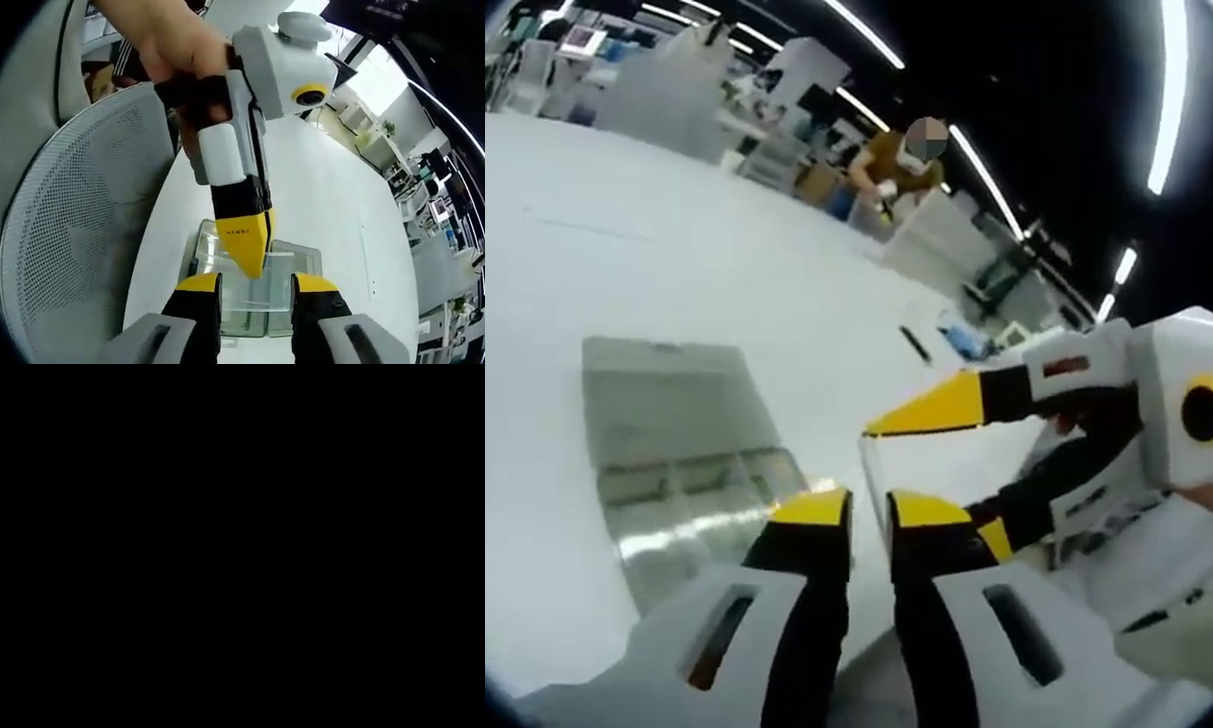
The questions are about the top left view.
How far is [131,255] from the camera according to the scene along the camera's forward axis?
231mm

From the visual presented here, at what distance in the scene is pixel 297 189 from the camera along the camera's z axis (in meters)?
0.458

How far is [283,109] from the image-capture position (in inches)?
5.32

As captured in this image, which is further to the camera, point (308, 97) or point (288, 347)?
point (288, 347)

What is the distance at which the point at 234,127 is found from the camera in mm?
91

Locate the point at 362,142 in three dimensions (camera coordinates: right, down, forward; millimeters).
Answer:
(2663, -921, 3348)

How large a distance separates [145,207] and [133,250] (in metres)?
0.082

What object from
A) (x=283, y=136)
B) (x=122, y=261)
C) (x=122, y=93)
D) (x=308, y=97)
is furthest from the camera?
(x=283, y=136)

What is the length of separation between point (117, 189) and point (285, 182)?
37.8 cm

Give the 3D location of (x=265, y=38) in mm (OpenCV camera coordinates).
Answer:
(13, -88, 85)

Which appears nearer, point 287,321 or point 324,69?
point 324,69

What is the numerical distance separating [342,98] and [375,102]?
1007 millimetres

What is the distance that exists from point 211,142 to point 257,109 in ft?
0.226

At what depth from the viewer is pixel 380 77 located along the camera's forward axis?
307.5 cm

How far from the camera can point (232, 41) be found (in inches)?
3.79

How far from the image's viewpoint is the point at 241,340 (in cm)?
20.0

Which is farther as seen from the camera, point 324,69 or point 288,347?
point 288,347

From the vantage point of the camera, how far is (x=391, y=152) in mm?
3007

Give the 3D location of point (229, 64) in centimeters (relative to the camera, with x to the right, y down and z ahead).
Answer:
(-0.9, -7.2, 9.5)

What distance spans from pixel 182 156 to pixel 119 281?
0.268 meters

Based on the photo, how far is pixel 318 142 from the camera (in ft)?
2.335

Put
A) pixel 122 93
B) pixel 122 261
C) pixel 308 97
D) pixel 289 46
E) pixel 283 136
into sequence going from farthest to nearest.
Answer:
1. pixel 283 136
2. pixel 122 261
3. pixel 122 93
4. pixel 308 97
5. pixel 289 46

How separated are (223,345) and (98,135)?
343 mm
